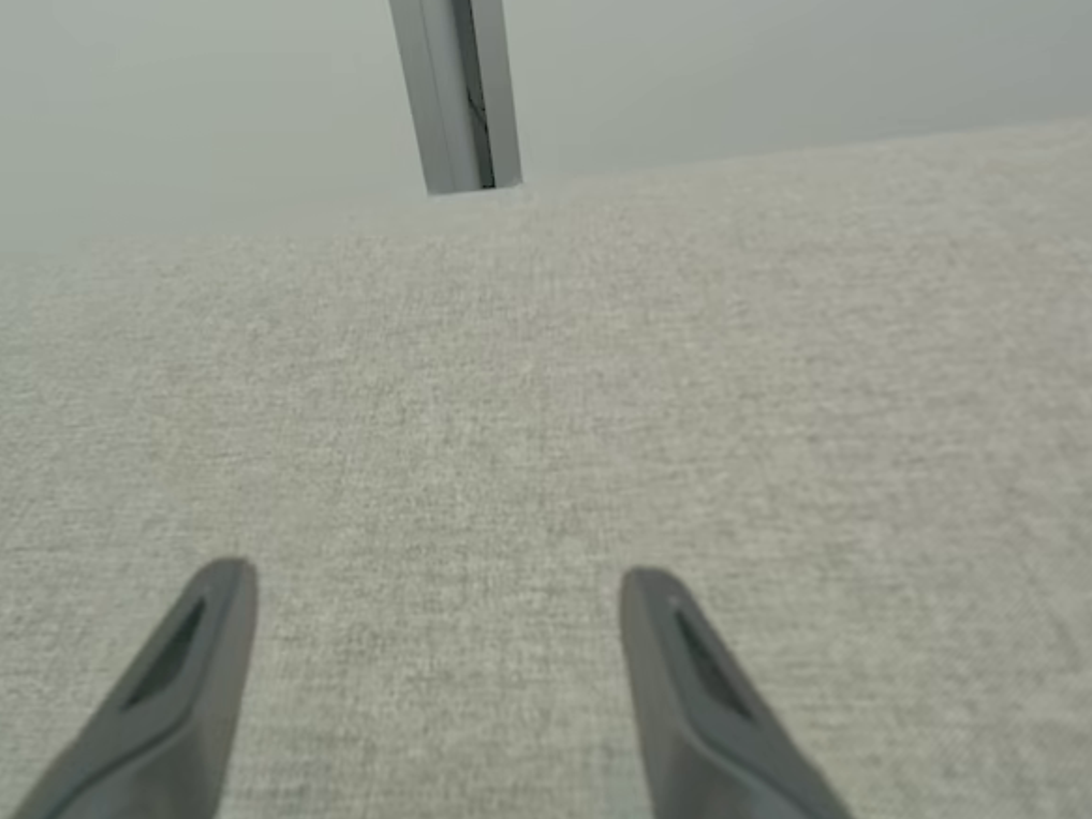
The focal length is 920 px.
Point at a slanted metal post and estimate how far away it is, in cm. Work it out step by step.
Position in the image: (446, 23)
Endpoints: (395, 36), (505, 24)
Size in the image = √((505 − 395)² + (36 − 24)²) = 111 px
Actual size ≈ 6.6 cm
Distance from the camera = focal length × actual size ÷ size in the image = 920 × 6.6 ÷ 111 = 54.7 cm
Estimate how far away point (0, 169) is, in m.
0.630
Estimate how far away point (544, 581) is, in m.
0.150
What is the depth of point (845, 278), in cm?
21.2
